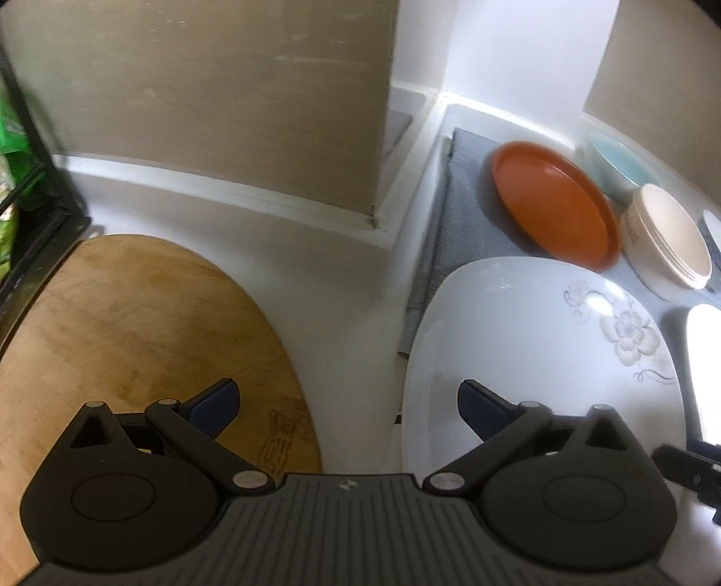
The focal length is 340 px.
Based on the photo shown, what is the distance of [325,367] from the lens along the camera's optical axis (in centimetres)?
16.9

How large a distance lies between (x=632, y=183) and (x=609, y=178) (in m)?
0.026

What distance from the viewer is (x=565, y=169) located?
0.859ft

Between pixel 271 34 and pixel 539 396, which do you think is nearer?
pixel 271 34

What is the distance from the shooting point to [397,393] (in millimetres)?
168

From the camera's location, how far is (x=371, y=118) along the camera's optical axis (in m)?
0.121

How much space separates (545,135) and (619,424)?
305mm

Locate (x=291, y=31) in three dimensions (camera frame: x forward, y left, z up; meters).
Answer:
(0.093, 0.029, 0.109)

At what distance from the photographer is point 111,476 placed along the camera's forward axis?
0.050m

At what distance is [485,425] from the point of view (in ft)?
0.370

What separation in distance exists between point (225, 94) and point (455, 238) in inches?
6.37

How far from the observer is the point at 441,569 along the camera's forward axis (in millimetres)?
39

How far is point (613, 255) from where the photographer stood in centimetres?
22.8

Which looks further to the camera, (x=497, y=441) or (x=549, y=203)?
(x=549, y=203)

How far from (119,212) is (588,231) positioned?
0.394 m

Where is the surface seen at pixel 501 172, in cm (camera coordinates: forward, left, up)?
(24.8, -11.5, 11.7)

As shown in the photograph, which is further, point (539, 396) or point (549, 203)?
point (549, 203)

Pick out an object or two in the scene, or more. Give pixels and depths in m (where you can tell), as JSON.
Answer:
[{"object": "round wooden board", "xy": [135, 343]}, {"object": "white worktop", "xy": [325, 271], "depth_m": 0.190}]
